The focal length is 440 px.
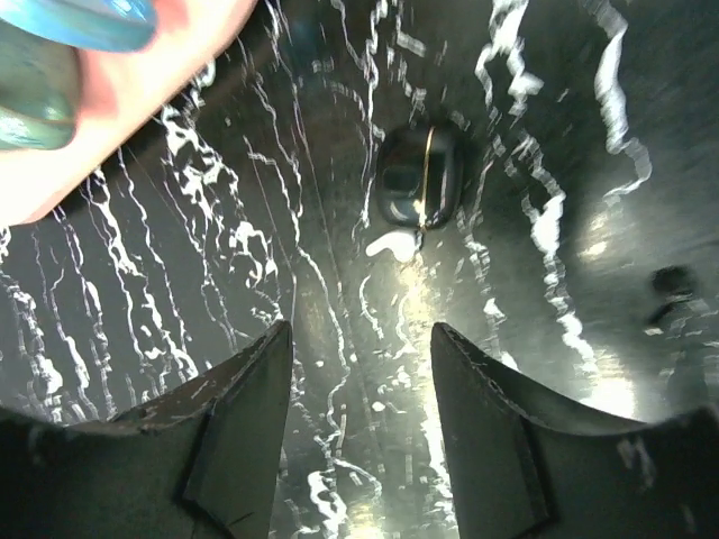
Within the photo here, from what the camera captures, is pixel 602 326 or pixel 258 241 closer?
pixel 602 326

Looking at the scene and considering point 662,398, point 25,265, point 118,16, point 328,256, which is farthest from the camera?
point 25,265

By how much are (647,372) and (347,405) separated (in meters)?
0.179

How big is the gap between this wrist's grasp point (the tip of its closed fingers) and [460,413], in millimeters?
54

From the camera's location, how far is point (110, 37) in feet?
0.643

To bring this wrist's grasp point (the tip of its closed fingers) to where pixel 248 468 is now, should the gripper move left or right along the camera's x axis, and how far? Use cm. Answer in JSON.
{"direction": "left", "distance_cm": 2.3}

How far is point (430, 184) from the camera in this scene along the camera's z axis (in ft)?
0.721

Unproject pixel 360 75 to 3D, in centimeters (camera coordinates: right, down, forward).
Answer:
(-0.2, -11.0, 24.2)

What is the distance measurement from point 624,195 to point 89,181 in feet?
1.233

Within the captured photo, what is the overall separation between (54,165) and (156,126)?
86 millimetres

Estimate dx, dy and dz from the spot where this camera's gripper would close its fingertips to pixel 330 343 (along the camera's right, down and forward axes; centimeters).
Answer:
(-2.0, 2.6, 14.4)

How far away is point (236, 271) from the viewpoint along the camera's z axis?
31.1cm

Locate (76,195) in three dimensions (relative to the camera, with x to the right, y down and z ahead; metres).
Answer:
(-0.238, -0.065, 0.362)

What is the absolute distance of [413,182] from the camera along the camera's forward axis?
22.2 centimetres

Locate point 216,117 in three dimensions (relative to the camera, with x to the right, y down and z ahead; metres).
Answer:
(-0.097, -0.103, 0.287)

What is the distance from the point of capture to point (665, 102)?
19.0 centimetres

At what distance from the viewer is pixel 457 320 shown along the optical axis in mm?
253

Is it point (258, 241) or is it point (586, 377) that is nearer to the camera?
point (586, 377)

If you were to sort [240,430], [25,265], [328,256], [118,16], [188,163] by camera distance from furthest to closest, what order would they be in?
[25,265] > [188,163] > [328,256] > [118,16] > [240,430]

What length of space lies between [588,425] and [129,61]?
12.25 inches

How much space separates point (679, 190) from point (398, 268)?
142 mm

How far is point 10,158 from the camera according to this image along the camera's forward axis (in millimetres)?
337

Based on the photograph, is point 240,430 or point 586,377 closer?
point 240,430

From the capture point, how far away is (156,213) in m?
0.330

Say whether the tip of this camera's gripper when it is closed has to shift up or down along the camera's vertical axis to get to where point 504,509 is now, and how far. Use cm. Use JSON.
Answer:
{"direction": "down", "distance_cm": 1.9}

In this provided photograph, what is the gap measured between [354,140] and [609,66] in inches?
5.13

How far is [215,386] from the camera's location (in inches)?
3.61
